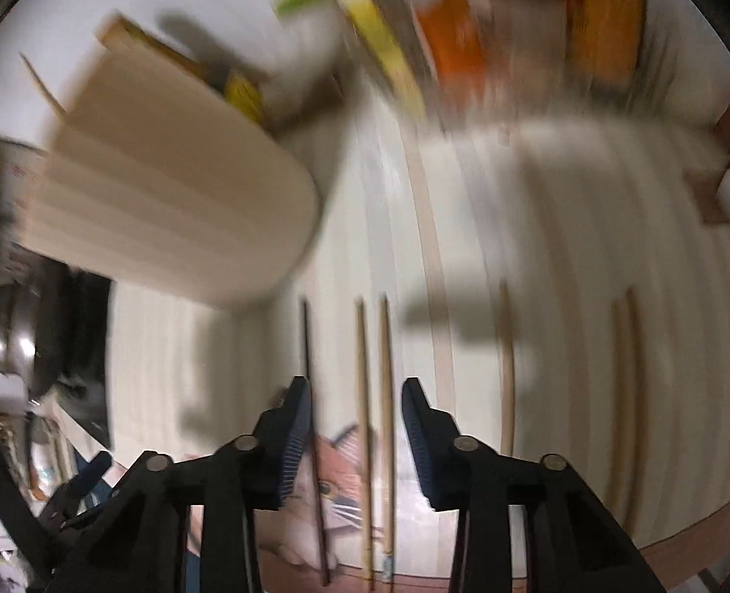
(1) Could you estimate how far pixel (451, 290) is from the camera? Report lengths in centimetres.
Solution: 19 centimeters
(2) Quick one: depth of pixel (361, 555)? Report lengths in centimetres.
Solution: 17 centimeters
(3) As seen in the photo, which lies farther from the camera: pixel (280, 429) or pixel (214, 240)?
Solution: pixel (214, 240)
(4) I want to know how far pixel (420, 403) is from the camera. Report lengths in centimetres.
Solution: 10 centimeters
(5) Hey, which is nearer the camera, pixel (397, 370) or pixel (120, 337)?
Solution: pixel (397, 370)
